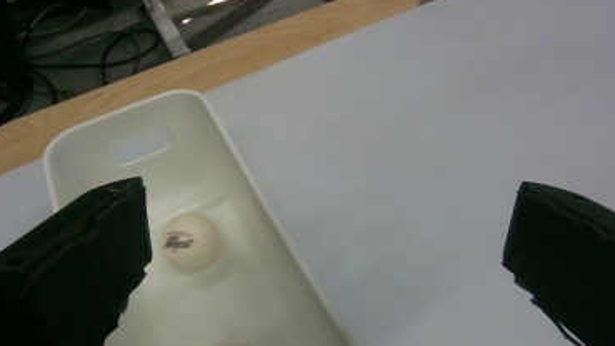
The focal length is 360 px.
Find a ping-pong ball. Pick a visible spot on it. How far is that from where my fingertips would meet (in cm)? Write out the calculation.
Where the fingertips would meet: pixel (324, 203), depth: about 11.4 cm
Ping-pong ball: pixel (190, 248), depth: about 24.4 cm
Forward = object depth - fingertip depth = 24.4 - 11.4 = 13.0 cm
Right of the fingertips: about -7.9 cm
Down from the fingertips: about 3.9 cm
Total distance = sqrt(forward^2 + right^2 + down^2) = sqrt(13.0^2 + (-7.9)^2 + 3.9^2) = 15.7 cm
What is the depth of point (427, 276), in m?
0.252
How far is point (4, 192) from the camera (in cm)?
30.9
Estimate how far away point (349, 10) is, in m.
0.479
